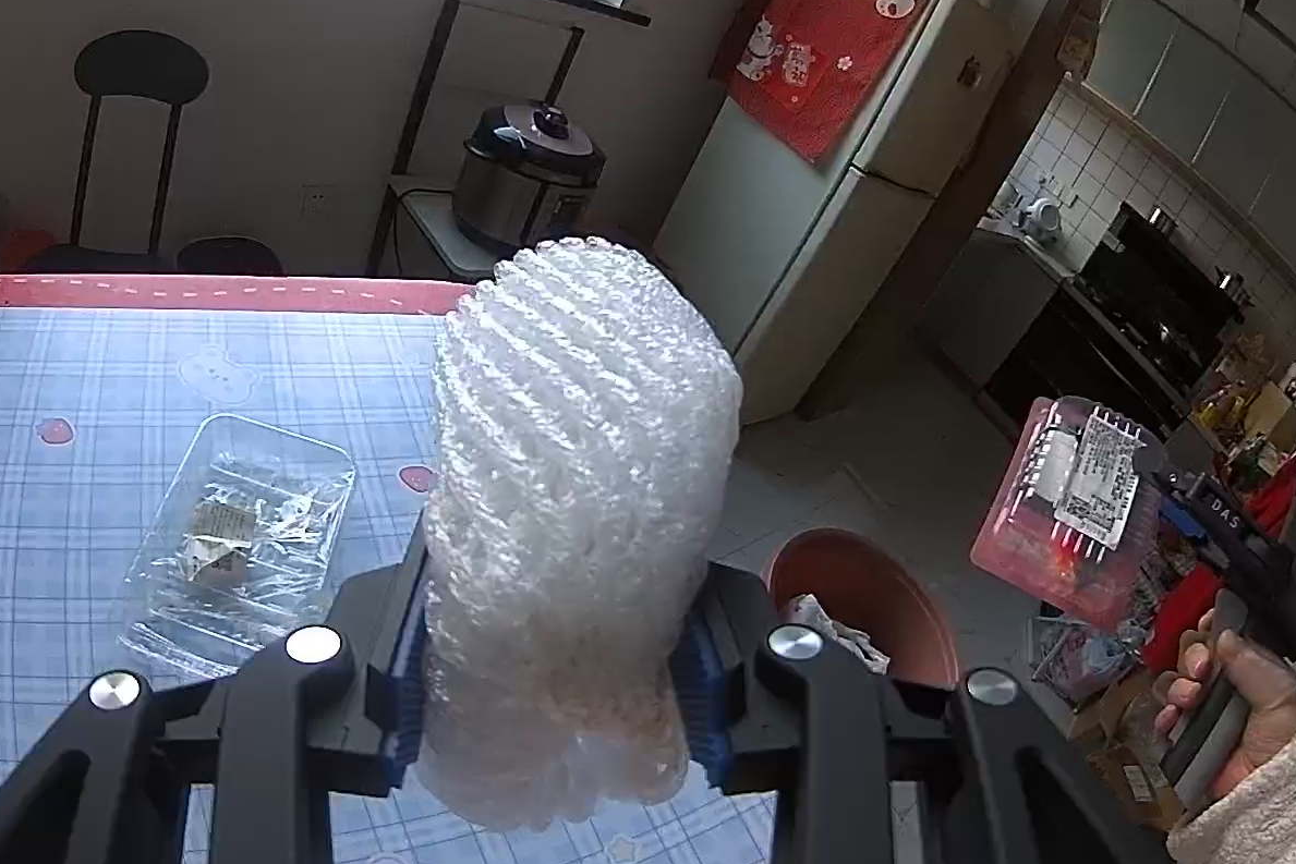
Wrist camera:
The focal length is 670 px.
Q1. Let me know whether the pressure cooker seen at (529, 174) exceeds 0.2m in width.
A1. yes

Q2. Quick one: the fridge seen at (783, 247) or the pressure cooker seen at (529, 174), which is farther out from the camera?
A2. the fridge

